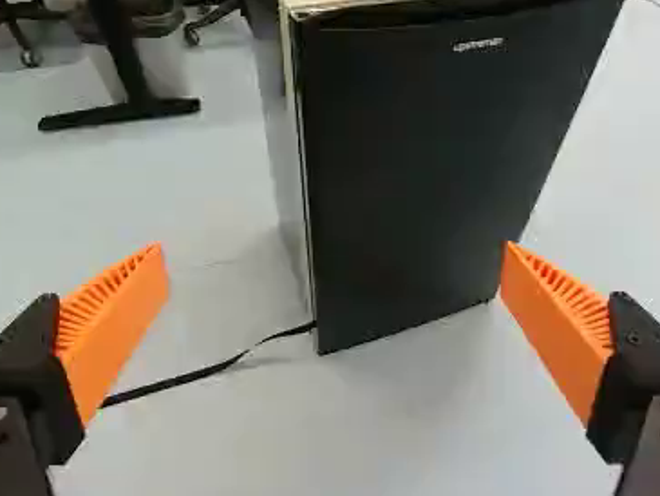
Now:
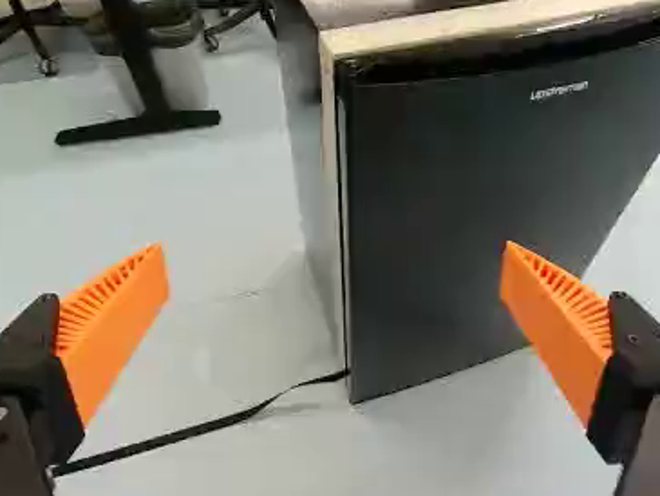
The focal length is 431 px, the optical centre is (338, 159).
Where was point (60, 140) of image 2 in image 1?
[43, 126]
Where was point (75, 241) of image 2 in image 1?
[58, 218]
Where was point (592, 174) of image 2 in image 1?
[519, 127]
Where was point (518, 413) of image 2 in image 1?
[471, 361]
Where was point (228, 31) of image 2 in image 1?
[209, 26]
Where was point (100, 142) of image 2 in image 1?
[83, 128]
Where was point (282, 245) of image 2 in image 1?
[256, 220]
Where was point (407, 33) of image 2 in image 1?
out of view
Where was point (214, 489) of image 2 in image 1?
[190, 432]
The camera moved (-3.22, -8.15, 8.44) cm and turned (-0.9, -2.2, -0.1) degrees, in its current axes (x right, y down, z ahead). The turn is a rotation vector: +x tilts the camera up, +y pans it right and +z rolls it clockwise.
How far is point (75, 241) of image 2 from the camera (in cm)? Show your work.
Match in image 1: (58, 218)
Lens distortion: small
Without the rotation = (58, 218) rotated by (0.9, 2.2, 0.1) degrees = (81, 209)
Disparity in y = 209 − 241 = -32 px
Pixels from centre = 209 − 159 = 50 px
Depth = (focal length × move down − pixels from centre × move ahead) ÷ disparity = (431 × (-8.15) − 50 × 8.44) ÷ (-32) = (-3512.65 − 422) ÷ (-32) = -3934.65 ÷ (-32) = 123.0 cm
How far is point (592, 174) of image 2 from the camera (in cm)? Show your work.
Match in image 1: (519, 127)
Lens distortion: small
Without the rotation = (519, 127) rotated by (0.9, 2.2, 0.1) degrees = (539, 120)
Disparity in y = 120 − 174 = -54 px
Pixels from centre = 120 − 159 = -39 px
Depth = (focal length × move down − pixels from centre × move ahead) ÷ disparity = (431 × (-8.15) − (-39) × 8.44) ÷ (-54) = (-3512.65 − (-329.16)) ÷ (-54) = -3183.49 ÷ (-54) = 59.0 cm
